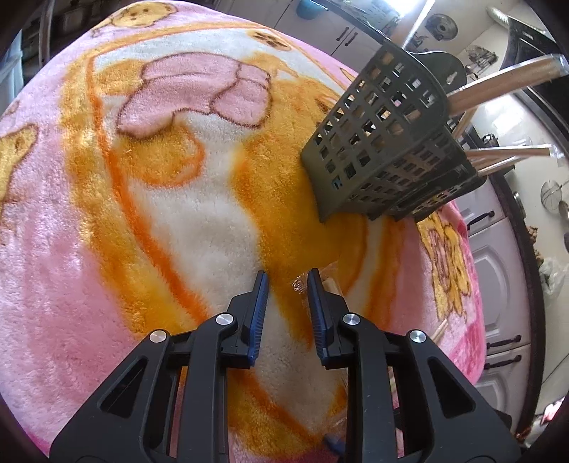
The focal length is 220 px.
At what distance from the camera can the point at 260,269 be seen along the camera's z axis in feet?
0.393

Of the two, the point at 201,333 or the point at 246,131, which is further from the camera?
the point at 246,131

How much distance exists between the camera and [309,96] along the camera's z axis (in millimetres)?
238

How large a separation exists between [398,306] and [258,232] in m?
0.137

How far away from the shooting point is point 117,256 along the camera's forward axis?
8.4 centimetres

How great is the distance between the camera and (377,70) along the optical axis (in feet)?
0.339

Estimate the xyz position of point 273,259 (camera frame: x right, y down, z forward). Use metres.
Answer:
(-0.006, 0.019, 0.127)

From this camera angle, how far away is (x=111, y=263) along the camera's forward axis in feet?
0.267

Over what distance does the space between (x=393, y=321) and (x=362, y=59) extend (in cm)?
152.0

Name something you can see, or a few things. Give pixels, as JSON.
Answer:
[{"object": "dark mesh utensil basket", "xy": [384, 153]}]

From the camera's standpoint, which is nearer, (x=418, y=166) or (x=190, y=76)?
(x=418, y=166)

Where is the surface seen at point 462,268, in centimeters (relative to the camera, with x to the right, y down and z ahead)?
(32.4, 7.6, 29.6)

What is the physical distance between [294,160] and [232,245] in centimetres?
9.1

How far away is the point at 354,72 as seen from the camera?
448 millimetres

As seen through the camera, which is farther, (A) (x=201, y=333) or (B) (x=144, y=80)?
(B) (x=144, y=80)

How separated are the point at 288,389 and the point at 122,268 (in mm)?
107

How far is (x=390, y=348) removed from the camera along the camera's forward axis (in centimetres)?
6.5

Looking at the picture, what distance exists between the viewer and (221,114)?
0.154 metres
